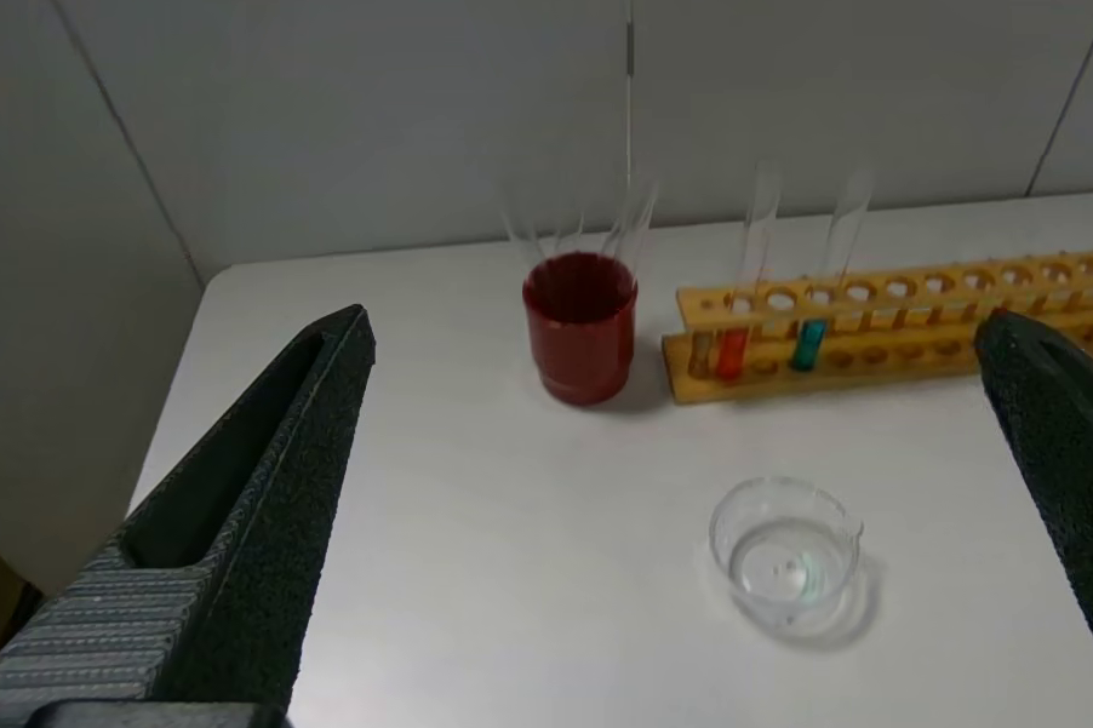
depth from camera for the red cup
58.3 cm
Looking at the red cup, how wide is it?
7.2 cm
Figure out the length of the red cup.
11.3 cm
